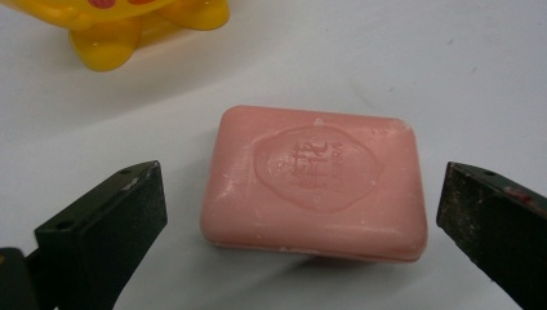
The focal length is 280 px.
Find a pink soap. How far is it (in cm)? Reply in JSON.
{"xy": [314, 193], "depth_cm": 9.2}
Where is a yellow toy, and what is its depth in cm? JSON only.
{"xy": [194, 16], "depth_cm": 15.3}
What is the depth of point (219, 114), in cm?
13.8
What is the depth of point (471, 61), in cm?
15.7
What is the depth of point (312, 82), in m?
0.148
